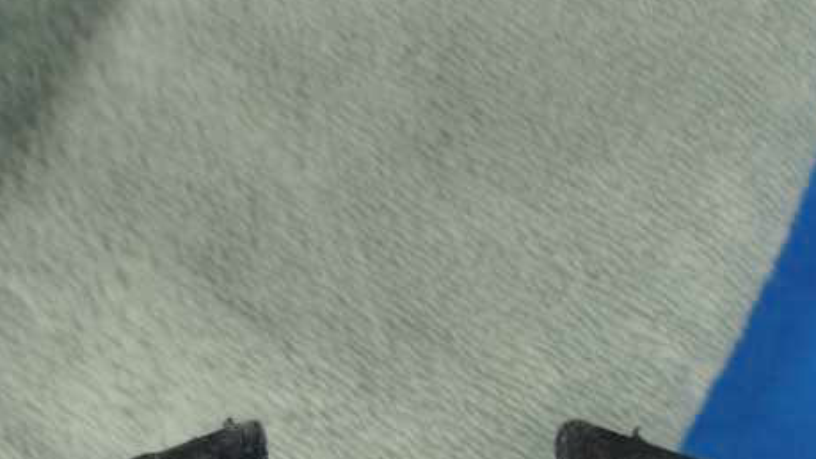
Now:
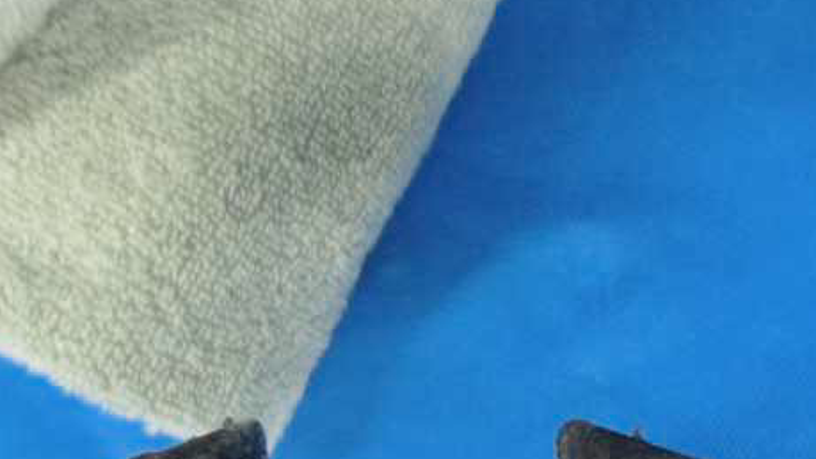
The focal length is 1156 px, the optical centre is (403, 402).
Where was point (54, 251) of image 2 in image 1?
out of view
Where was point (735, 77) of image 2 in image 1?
out of view
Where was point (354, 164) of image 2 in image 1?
out of view
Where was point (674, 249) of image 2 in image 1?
out of view
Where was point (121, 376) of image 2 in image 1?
out of view
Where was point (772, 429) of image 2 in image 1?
out of view
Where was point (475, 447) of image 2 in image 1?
out of view
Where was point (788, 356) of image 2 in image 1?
out of view
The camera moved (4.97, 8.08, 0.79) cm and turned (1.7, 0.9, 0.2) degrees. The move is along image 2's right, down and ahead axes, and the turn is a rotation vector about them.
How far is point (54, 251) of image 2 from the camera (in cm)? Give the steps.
In image 1: out of view, so can't triangulate
Estimated depth: about 23.2 cm
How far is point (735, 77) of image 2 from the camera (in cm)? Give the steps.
In image 1: out of view, so can't triangulate
Estimated depth: about 28.0 cm
